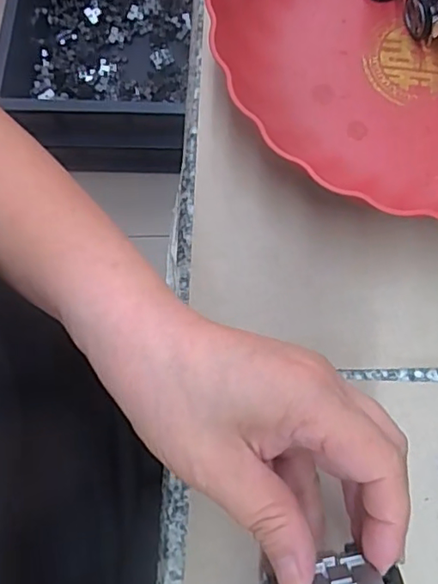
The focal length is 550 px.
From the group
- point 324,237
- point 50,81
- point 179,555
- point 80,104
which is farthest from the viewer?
point 50,81

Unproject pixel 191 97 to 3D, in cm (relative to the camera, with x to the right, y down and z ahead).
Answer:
(-1.6, -11.8, 33.5)

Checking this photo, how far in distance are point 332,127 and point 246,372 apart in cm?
18.5

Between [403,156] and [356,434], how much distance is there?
7.38 inches

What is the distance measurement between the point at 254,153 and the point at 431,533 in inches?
8.78

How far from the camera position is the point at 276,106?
1.035 ft

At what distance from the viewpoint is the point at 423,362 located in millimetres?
280

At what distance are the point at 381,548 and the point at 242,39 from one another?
267mm

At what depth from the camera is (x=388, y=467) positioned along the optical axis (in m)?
0.18

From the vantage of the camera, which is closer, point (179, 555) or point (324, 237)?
point (179, 555)

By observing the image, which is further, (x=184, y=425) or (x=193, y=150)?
(x=193, y=150)

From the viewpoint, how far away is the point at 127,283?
8.68 inches

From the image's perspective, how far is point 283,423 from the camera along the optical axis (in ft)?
0.61

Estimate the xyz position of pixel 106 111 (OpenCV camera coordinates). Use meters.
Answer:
(-0.188, -0.307, 0.954)

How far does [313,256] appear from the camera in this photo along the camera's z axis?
11.79 inches

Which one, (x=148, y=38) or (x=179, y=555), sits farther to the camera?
(x=148, y=38)

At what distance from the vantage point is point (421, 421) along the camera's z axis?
0.27 m

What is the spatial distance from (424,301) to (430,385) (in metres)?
0.04

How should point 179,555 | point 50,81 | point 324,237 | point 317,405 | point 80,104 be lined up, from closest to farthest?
point 317,405 → point 179,555 → point 324,237 → point 80,104 → point 50,81

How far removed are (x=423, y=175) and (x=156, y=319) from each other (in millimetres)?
187

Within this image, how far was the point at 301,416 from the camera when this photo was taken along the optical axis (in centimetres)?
18.3

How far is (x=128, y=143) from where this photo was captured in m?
1.05

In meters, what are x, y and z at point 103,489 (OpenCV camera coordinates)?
(-0.068, 0.118, 0.349)
